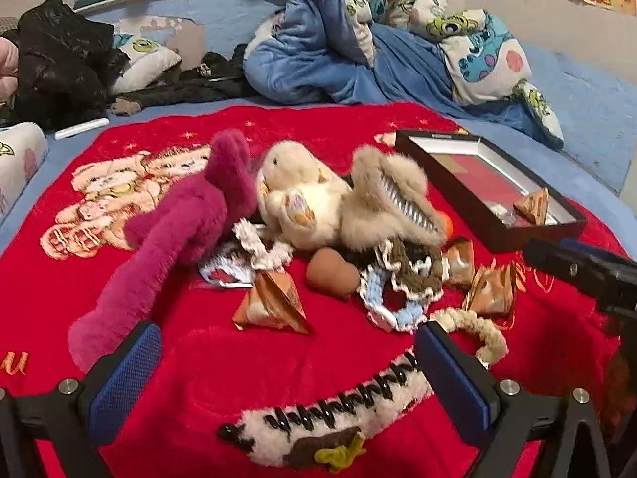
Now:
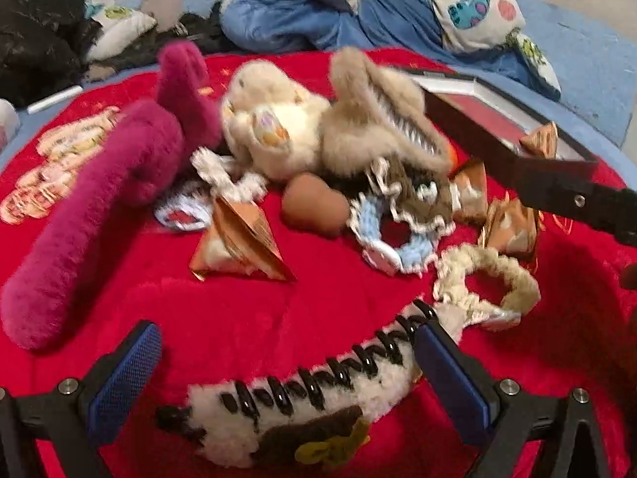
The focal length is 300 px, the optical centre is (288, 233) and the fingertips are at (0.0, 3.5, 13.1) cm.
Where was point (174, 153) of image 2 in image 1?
[220, 223]
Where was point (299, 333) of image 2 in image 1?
[318, 373]
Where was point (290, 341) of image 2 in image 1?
[311, 379]
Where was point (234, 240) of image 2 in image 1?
[272, 303]
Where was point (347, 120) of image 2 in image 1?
[362, 208]
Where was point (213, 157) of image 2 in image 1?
[251, 229]
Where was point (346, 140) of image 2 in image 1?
[360, 224]
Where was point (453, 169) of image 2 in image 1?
[447, 243]
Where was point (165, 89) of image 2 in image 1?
[215, 170]
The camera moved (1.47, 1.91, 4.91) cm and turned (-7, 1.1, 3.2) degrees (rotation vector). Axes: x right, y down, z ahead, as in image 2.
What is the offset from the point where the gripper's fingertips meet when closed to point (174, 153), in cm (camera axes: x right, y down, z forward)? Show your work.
Match in image 1: (220, 223)
Lens distortion: too large to triangulate
Depth ~ 17.7 cm
Right of the camera ~ -7.2 cm
Down from the camera ~ -5.2 cm
From the fingertips = (right, down, depth) - fingertips = (-7.2, -5.2, 17.7) - (0.0, 3.5, 13.1) = (-7.2, -8.7, 4.6) cm
Between the fingers? no
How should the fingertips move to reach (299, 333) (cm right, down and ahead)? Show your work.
Match in image 1: (318, 373)
Lens distortion: too large to triangulate
Depth ~ 13.9 cm
Right of the camera ~ 0.6 cm
Down from the camera ~ 4.8 cm
From the fingertips = (right, down, depth) - fingertips = (0.6, 4.8, 13.9) - (0.0, 3.5, 13.1) = (0.6, 1.3, 0.8) cm
Between the fingers? maybe
